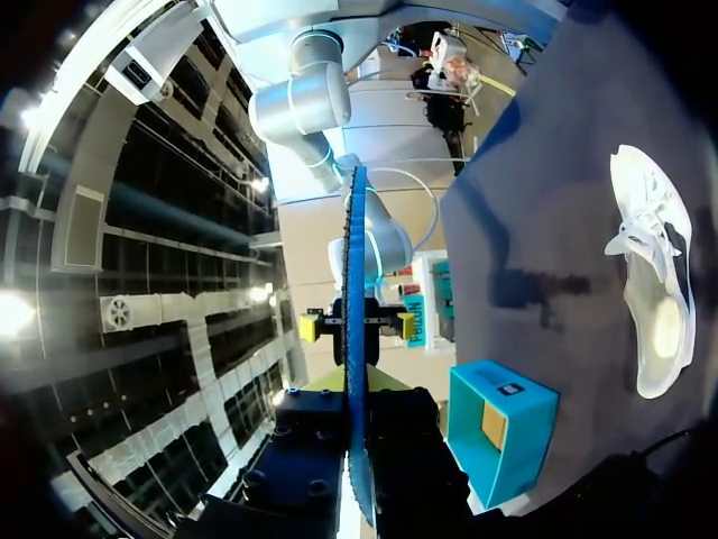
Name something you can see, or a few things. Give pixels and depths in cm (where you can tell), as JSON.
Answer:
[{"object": "shoe", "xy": [651, 280]}, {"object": "insole", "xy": [355, 325], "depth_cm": 8.7}]

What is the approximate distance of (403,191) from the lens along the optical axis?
83.79 inches

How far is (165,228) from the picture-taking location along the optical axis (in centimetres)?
362.8

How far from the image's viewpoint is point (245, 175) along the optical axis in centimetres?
583.9

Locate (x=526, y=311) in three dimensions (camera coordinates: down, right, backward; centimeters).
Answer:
(8.7, 40.4, -45.5)

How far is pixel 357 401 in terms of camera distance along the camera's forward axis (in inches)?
3.25

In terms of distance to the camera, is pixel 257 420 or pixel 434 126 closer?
pixel 434 126

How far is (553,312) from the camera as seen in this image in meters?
0.355

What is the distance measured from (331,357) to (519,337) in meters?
2.237

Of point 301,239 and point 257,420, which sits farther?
point 257,420

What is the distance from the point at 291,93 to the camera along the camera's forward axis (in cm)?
30.2

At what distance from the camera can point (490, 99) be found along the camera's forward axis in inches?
50.17

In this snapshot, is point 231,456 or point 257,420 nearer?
point 231,456

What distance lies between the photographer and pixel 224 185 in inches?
204.70

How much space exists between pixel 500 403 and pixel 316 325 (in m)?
0.407

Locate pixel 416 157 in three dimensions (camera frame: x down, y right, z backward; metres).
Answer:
(-1.199, 0.611, -2.163)

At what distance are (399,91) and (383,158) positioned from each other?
0.733 metres

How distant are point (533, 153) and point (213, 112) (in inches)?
246.70
